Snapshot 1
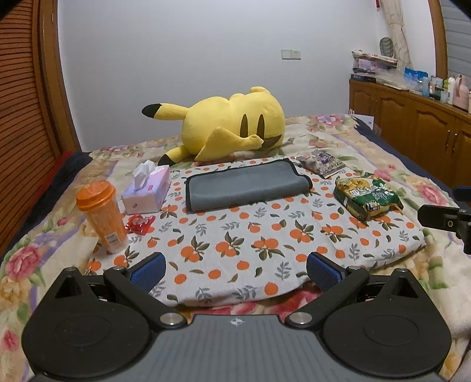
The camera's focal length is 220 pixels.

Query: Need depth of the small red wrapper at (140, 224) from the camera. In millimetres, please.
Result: about 454 mm
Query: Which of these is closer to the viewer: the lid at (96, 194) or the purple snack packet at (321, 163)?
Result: the lid
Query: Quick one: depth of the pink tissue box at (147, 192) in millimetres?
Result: about 482 mm
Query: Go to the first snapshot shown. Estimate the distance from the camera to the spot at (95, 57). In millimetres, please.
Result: about 1250 mm
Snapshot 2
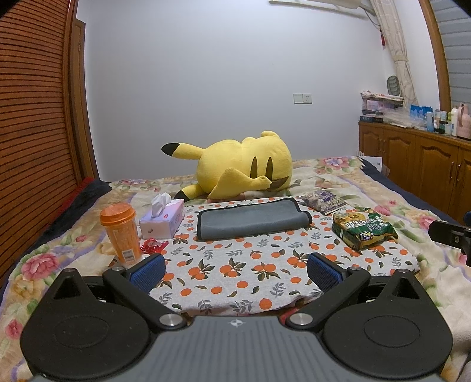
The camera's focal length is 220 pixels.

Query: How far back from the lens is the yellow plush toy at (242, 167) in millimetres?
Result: about 855 mm
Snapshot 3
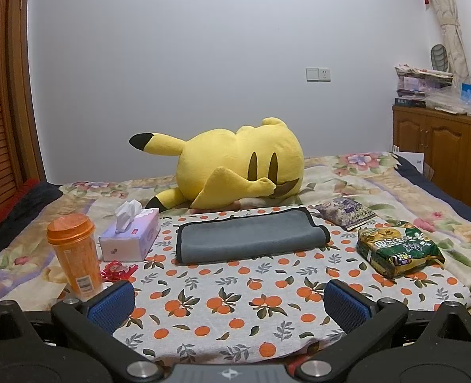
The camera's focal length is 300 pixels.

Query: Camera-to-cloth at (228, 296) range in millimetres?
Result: about 444 mm
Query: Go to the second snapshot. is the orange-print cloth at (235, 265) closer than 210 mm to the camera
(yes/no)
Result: no
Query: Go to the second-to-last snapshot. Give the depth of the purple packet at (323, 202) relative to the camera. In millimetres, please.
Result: about 660 mm
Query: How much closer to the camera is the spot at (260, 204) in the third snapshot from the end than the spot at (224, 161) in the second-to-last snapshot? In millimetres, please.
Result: 338 mm
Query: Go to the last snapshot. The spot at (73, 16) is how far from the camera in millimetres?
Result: about 1577 mm
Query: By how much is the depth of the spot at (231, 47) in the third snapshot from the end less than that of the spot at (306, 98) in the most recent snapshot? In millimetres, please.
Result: 456 mm
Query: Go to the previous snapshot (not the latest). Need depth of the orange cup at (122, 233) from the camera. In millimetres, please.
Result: about 414 mm
